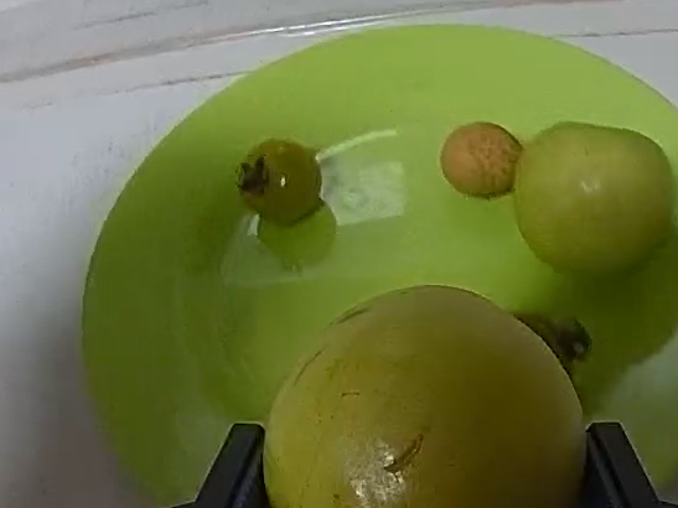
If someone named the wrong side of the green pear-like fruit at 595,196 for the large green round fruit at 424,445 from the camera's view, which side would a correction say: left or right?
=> left
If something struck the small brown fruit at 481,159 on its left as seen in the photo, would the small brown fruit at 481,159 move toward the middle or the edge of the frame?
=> the edge
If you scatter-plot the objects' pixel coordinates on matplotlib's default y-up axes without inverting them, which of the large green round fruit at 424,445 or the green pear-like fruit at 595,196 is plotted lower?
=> the green pear-like fruit
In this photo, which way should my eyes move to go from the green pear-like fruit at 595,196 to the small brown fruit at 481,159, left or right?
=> left
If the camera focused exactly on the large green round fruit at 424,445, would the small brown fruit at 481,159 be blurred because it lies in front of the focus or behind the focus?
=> behind the focus
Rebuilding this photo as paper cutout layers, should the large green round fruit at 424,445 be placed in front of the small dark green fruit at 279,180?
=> yes
